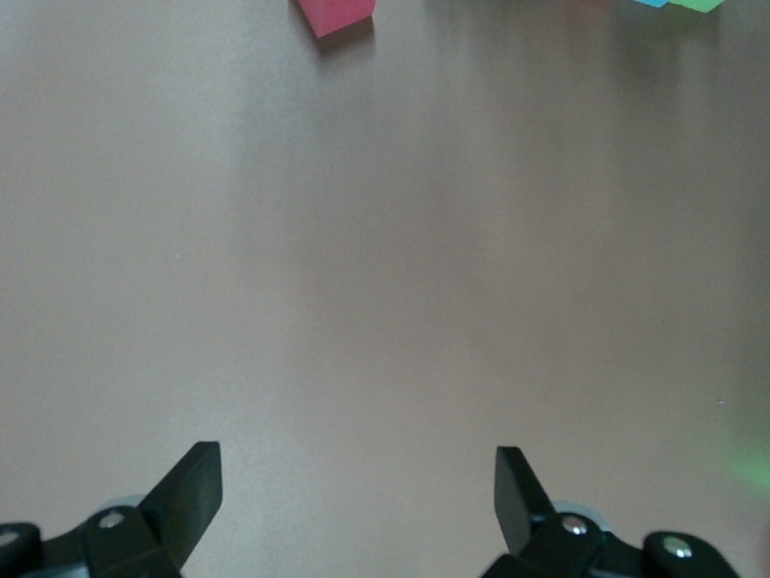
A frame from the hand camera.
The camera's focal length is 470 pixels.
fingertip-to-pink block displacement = 4.9 cm left, 28.0 cm up and 26.6 cm forward
